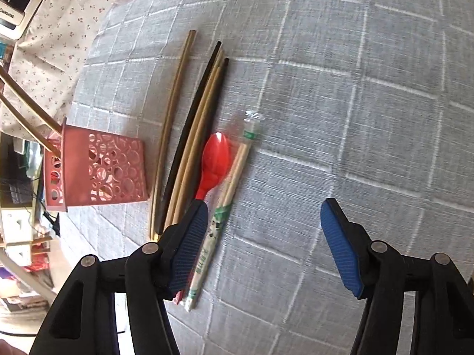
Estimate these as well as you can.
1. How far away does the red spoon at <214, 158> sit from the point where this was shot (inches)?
7.1 in from the camera.
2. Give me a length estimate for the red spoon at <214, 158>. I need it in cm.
5.1 cm end to end.
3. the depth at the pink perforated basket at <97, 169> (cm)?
I'd say 16.0 cm.
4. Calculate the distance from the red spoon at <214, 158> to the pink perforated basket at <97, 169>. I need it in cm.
Just about 10.8 cm.
